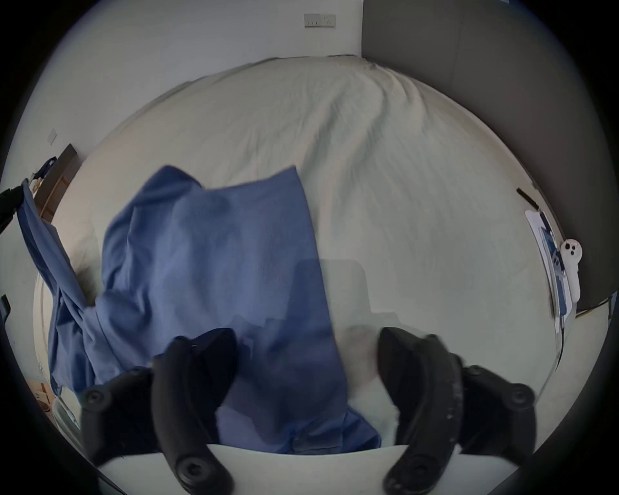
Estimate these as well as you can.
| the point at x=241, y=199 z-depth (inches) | 6.0 |
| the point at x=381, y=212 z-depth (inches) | 5.7 |
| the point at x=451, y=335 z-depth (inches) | 3.9 |
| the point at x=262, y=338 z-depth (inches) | 4.4 |
